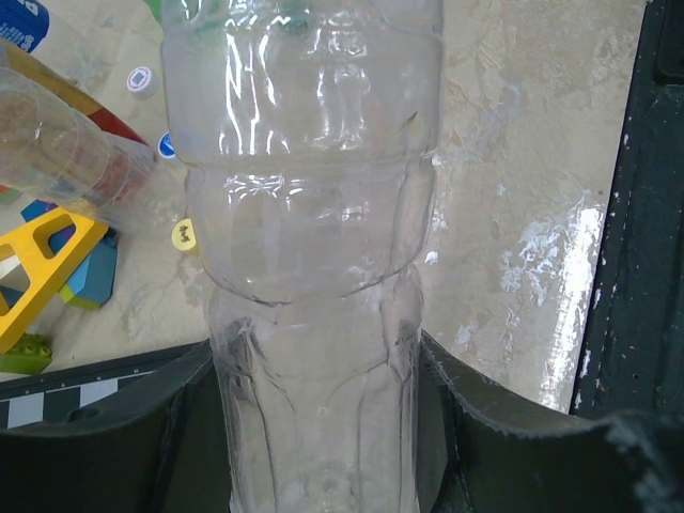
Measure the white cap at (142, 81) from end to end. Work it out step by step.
Actual span ≈ 2.9 cm
Endpoints: (132, 92), (152, 72)
Span in the image = √((152 − 132)² + (92 − 72)²) = 28 px
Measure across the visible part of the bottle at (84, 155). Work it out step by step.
Actual span ≈ 5.6 cm
Endpoints: (57, 203), (99, 129)
Span in the image = √((99 − 57)² + (203 − 129)²) = 85 px
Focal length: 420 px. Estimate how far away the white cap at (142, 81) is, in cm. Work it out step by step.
Depth = focal length × actual span / span in the image = 420 × 2.9 / 28 = 43.5 cm
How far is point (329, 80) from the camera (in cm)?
7.1
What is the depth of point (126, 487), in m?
0.062
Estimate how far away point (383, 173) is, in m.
0.079
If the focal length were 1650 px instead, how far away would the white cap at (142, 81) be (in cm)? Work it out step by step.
Depth = focal length × actual span / span in the image = 1650 × 2.9 / 28 = 170.9 cm
